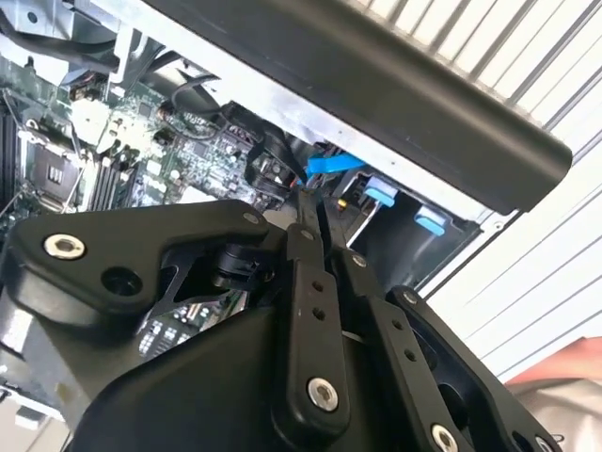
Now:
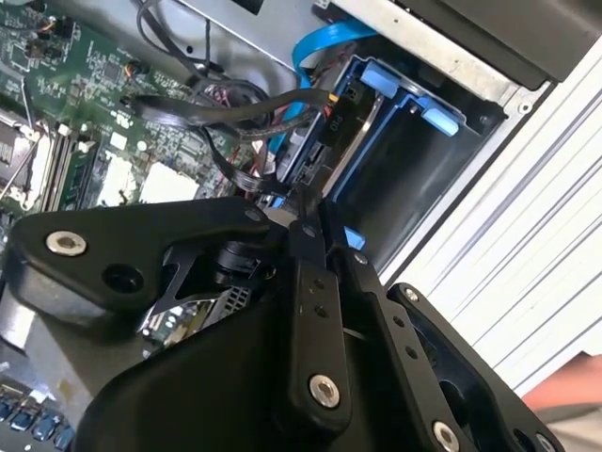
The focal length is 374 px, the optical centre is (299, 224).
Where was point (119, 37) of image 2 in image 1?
[151, 79]
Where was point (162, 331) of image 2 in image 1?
[197, 320]
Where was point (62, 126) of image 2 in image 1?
[105, 159]
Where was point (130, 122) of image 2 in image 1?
[163, 152]
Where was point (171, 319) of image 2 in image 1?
[205, 310]
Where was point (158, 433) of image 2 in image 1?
on the gripper
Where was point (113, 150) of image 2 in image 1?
[149, 174]
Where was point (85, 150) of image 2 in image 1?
[126, 179]
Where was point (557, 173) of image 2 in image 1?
[554, 201]
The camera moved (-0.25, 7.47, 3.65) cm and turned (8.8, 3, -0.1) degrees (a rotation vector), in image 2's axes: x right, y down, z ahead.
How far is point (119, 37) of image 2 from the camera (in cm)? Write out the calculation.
Match in image 1: (151, 79)
Lens distortion: small
Corrected for the turn = (151, 79) rotated by (-8.8, -3, 0.1) degrees = (136, 139)
Disparity in y = 139 - 37 = 102 px
Pixels from centre = 139 - 224 = -85 px
Depth = (focal length × move down - pixels from centre × move ahead) / disparity = (374 × 7.47 - (-85) × 3.65) / 102 = (2793.78 - (-310.25)) / 102 = 3104.03 / 102 = 30.4 cm
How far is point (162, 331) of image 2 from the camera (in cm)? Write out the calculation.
Match in image 1: (197, 320)
Lens distortion: small
Corrected for the turn = (197, 320) rotated by (-8.8, -3, 0.1) degrees = (169, 386)
Disparity in y = 386 - 331 = 55 px
Pixels from centre = 386 - 224 = 162 px
Depth = (focal length × move down - pixels from centre × move ahead) / disparity = (374 × 7.47 - 162 × 3.65) / 55 = (2793.78 - 591.3) / 55 = 2202.48 / 55 = 40.0 cm
